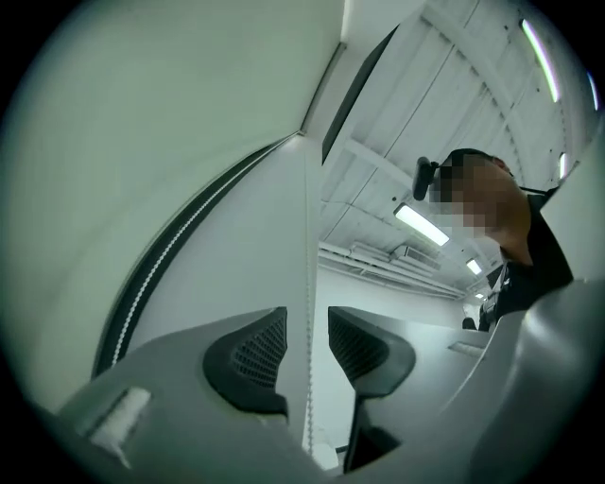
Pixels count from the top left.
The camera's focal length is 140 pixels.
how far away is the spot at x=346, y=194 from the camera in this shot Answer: 162.3 cm
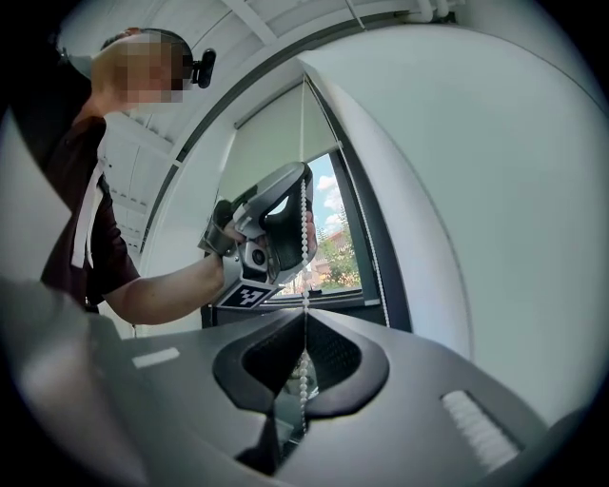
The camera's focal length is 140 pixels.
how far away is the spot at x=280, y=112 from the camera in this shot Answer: 69.9 cm
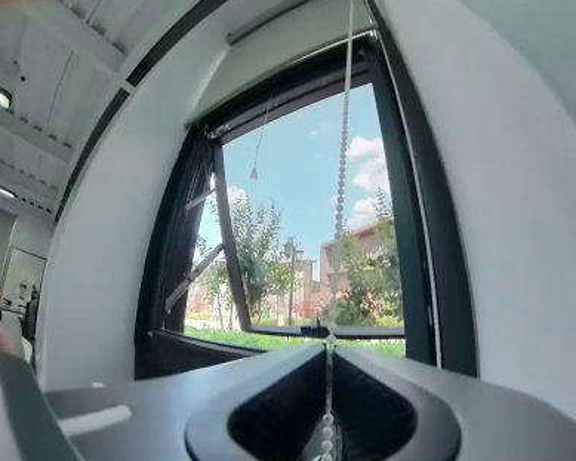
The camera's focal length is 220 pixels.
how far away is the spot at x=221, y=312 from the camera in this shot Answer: 82.0 cm
